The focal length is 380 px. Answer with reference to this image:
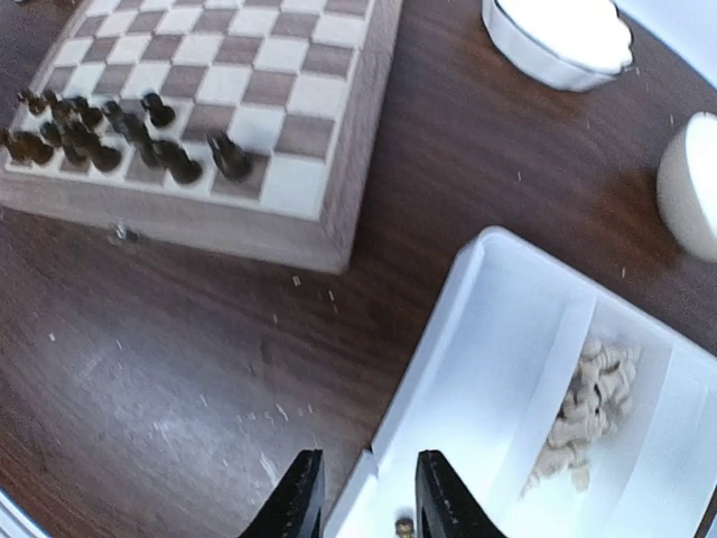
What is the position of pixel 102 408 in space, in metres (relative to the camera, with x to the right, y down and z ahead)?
(-0.169, 0.092, 0.194)

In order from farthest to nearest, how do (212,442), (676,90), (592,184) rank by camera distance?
(676,90), (592,184), (212,442)

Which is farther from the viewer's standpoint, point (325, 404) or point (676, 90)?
point (676, 90)

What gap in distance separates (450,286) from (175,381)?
17.1 centimetres

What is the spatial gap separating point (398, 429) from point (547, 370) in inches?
4.18

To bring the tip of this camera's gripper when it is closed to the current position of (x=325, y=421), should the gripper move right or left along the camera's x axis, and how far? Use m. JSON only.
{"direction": "left", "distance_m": 0.024}

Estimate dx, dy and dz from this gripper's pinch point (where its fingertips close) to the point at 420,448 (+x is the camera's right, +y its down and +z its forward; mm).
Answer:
(31, 52, 110)

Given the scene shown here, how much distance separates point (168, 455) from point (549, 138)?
1.111 ft

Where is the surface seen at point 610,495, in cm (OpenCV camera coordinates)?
(16.0, 15.0, 18.0)

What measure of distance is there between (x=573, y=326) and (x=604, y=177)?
12.9 centimetres

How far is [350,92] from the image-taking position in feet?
0.703

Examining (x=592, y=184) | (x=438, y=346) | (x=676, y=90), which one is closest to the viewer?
(x=438, y=346)

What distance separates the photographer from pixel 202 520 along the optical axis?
0.611 feet

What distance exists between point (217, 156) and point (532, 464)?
231 mm

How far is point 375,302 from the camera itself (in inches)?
8.63

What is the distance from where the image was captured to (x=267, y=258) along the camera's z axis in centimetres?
21.8

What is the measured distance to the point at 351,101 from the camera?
0.700ft

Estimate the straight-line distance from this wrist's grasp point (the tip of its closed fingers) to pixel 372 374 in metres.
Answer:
0.120

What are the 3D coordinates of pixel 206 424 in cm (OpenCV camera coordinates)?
(-9.3, 9.3, 19.9)

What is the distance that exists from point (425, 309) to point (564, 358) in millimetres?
89

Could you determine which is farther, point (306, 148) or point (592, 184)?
point (592, 184)

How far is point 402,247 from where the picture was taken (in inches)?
8.89

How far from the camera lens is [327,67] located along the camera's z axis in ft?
0.711

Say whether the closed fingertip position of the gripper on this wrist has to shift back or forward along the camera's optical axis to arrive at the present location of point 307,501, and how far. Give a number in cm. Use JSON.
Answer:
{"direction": "back", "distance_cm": 2.1}

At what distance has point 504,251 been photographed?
19.3 cm

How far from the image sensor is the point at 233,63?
0.701 ft

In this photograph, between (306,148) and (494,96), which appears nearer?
(306,148)
